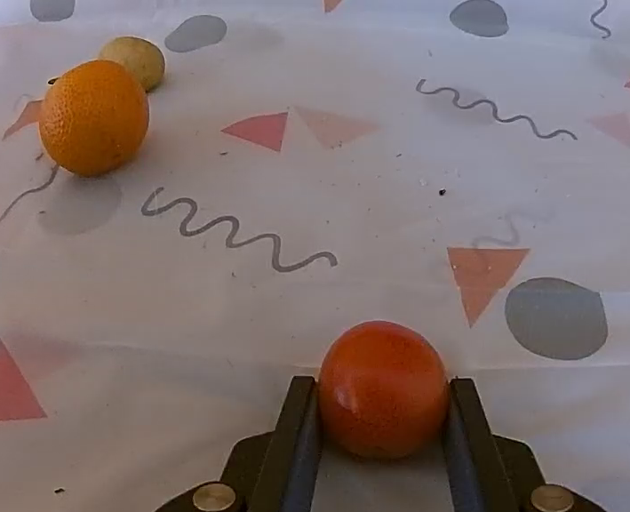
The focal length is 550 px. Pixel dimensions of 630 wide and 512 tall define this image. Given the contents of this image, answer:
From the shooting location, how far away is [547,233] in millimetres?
159

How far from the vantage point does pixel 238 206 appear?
169 mm

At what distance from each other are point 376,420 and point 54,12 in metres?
0.274

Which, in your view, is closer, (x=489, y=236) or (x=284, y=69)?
(x=489, y=236)

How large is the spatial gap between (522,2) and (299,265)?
0.188m

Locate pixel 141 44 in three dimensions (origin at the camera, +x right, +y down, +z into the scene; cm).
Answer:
(-7.3, -8.6, 20.6)

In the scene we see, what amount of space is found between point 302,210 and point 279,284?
0.099 feet

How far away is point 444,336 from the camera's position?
135mm

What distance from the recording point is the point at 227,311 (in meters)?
0.141

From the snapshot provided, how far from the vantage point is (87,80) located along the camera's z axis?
0.526ft

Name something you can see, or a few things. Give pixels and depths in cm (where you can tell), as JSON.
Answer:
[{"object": "small yellowish fruit", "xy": [133, 62]}, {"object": "red-orange tomato-like fruit", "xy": [382, 385], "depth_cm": 10.7}]

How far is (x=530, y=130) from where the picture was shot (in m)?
0.195

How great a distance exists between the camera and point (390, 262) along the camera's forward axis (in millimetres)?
152

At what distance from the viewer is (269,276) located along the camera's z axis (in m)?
0.149

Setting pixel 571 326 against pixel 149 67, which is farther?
pixel 149 67

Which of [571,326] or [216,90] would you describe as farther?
[216,90]

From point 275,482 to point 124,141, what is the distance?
0.126 meters

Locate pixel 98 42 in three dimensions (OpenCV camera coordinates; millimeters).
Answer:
(-110, -104, 242)
